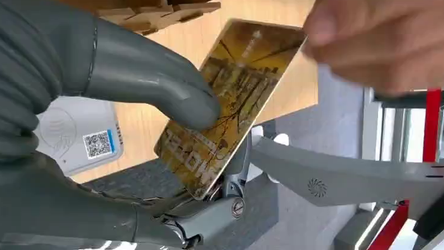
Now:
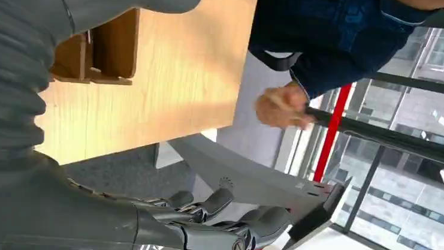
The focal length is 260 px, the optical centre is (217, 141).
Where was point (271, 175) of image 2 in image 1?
[369, 166]
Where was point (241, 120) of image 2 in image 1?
[312, 121]
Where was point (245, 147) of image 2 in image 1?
[323, 150]
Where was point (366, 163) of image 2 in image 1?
out of view
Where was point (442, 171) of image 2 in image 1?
out of view
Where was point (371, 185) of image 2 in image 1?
out of view
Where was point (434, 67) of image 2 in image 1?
out of view
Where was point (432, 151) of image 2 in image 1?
out of view
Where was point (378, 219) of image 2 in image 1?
out of view
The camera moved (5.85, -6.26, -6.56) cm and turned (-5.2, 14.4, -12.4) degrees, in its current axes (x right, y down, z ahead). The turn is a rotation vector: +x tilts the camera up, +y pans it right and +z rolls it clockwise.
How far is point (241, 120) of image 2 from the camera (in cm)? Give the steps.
In image 1: (312, 121)
Lens distortion: small
Without the rotation = (312, 121) rotated by (5.2, -14.4, 12.4) degrees = (248, 112)
Parallax in y = 112 − 120 = -8 px, too small to triangulate
Depth by eye ≈ 230.2 cm
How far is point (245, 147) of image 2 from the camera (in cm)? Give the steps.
In image 1: (323, 150)
Lens distortion: small
Without the rotation = (323, 150) rotated by (5.2, -14.4, 12.4) degrees = (251, 141)
Parallax in x = 251 − 245 = 6 px, too small to triangulate
Depth by eye ≈ 257.0 cm
